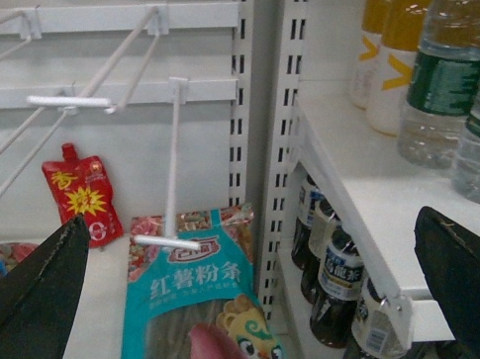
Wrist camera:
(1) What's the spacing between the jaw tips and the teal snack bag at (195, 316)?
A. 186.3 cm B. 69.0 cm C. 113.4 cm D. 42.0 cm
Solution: D. 42.0 cm
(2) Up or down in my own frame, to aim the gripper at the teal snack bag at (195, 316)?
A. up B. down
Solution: B. down
